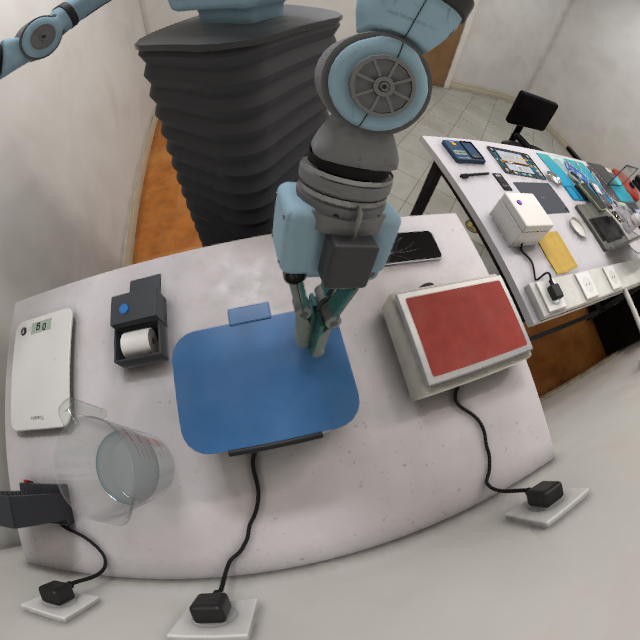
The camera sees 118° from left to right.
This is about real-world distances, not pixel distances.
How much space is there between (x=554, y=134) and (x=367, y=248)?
14.676 feet

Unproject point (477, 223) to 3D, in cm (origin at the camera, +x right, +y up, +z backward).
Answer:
(44.6, 27.3, -77.1)

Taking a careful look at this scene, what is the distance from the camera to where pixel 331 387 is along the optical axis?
1.063 feet

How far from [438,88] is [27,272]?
154.94 inches

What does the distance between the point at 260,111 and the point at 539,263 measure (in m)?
0.802

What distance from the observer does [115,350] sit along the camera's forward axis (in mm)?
406

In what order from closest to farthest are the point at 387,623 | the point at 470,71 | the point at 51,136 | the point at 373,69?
1. the point at 373,69
2. the point at 387,623
3. the point at 51,136
4. the point at 470,71

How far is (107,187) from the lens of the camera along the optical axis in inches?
47.95

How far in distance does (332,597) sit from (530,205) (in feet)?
3.074

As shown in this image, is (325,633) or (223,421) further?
(223,421)

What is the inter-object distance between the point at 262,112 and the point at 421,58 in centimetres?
44.7

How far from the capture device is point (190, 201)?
2.401 feet

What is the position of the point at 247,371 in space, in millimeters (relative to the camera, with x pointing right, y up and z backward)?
(-78, -55, -324)

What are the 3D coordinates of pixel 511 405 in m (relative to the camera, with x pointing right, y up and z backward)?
(0.332, -0.148, -0.452)

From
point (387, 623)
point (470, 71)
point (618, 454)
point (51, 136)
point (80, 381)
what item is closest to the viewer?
point (387, 623)

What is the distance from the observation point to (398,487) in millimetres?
394

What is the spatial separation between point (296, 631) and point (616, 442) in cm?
52.7

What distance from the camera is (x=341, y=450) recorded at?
1.354 ft

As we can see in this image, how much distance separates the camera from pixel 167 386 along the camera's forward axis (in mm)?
428

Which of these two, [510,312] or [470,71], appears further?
[470,71]

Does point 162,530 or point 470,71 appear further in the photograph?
point 470,71

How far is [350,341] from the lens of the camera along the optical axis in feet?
1.572

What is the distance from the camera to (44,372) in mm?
392
